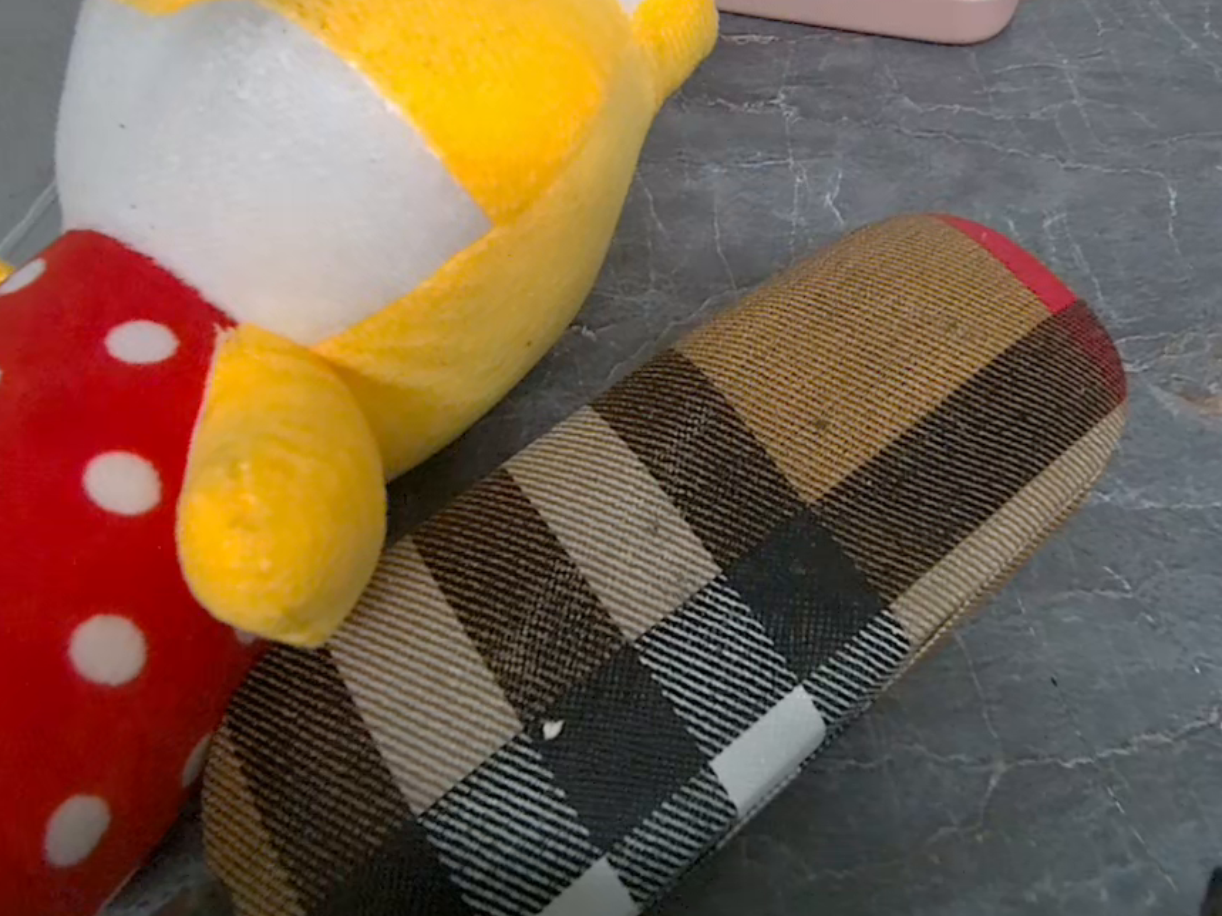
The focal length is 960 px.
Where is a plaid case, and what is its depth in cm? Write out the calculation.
Pixel: (602, 654)
Endpoints: (507, 466), (790, 776)
Size in pixels = √((790 − 507)² + (776 − 466)²) = 420 px
Real size ≈ 5.8 cm
Depth = focal length × real size / size in pixels = 960 × 5.8 / 420 = 13.3 cm
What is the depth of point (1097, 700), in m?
0.16
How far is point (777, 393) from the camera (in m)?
0.15
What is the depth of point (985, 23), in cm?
24.6
